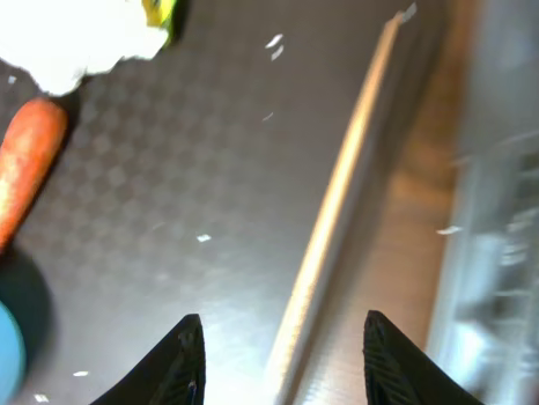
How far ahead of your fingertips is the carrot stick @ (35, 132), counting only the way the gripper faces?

6.3 inches

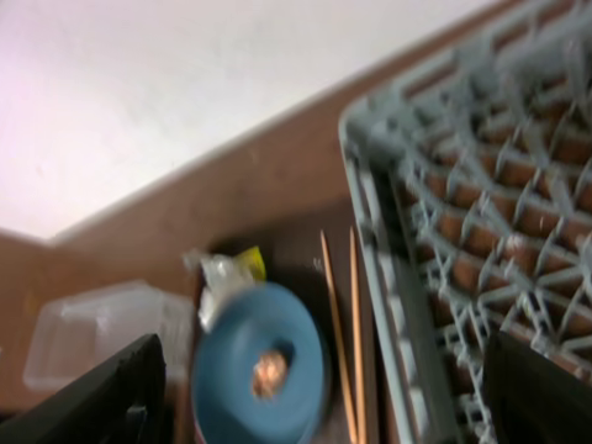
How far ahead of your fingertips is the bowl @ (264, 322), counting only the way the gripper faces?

13.4 inches

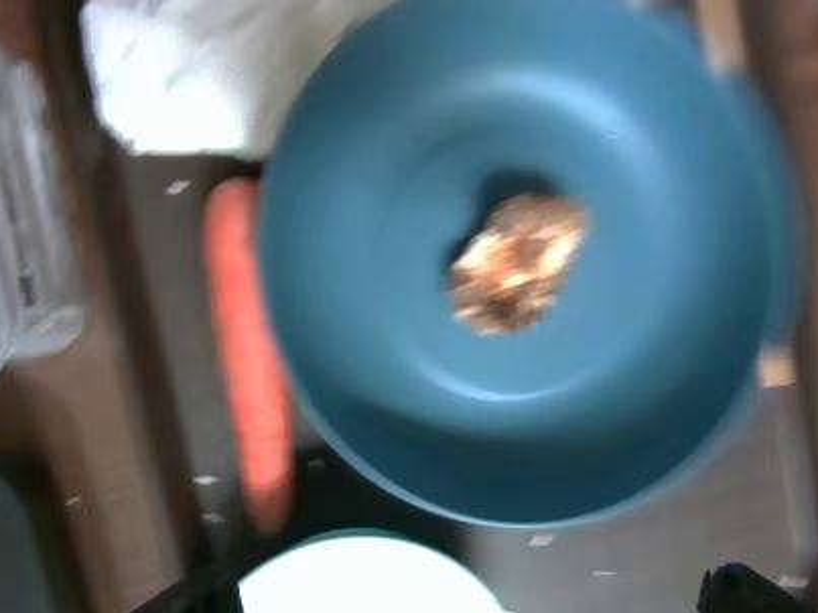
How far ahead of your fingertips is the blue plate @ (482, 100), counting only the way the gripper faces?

8.5 inches

